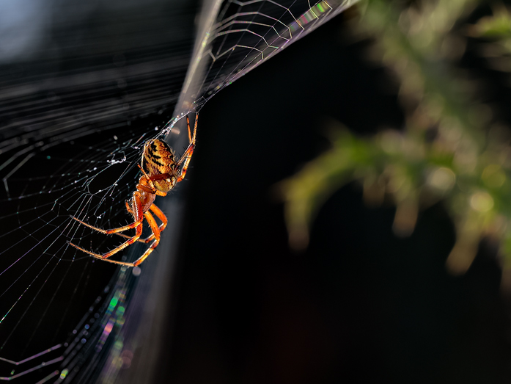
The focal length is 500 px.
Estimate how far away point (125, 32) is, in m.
0.09
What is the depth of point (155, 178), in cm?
7.2
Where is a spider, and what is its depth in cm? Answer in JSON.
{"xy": [146, 193], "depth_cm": 7.3}
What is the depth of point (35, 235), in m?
0.07
